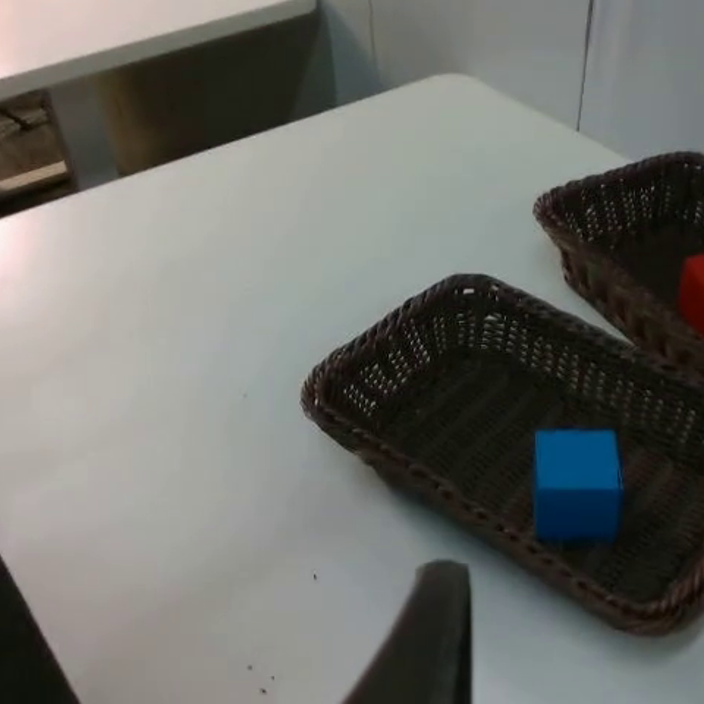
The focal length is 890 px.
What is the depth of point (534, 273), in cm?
80.0
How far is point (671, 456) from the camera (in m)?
0.617
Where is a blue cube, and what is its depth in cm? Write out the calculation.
Location: (577, 468)
Edge pixels: (577, 430), (577, 539)
Size in the image = 539 - 430 = 109 px
Physical size ≈ 6.7 cm
Depth = focal length · physical size / size in the image = 890 · 6.7 / 109 = 54.7 cm
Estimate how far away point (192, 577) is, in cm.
55.7
